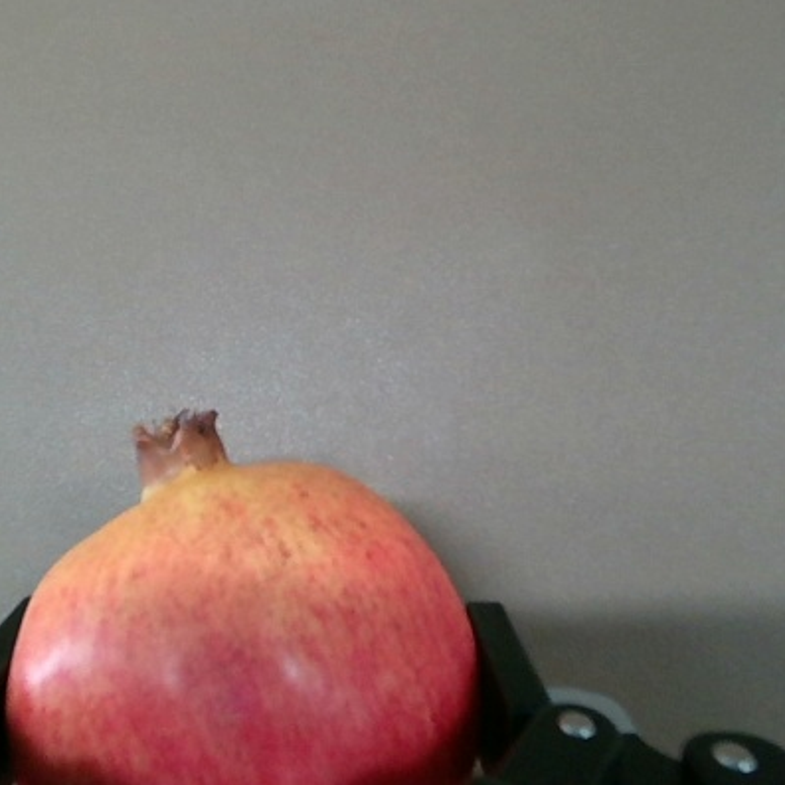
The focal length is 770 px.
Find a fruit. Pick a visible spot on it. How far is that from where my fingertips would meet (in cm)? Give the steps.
Where the fingertips would meet: at (269, 625), depth ≈ 16.4 cm
Fruit: at (250, 649), depth ≈ 10.8 cm
Forward = object depth − fingertip depth = 10.8 − 16.4 = -5.6 cm
Right of the fingertips ≈ 0.1 cm
Down from the fingertips ≈ -1.7 cm
Straight-line distance = √(forward² + right² + down²) = √((-5.6)² + 0.1² + (-1.7)²) = 5.9 cm
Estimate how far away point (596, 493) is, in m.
0.173
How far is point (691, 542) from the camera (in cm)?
16.7
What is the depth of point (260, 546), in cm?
11.6
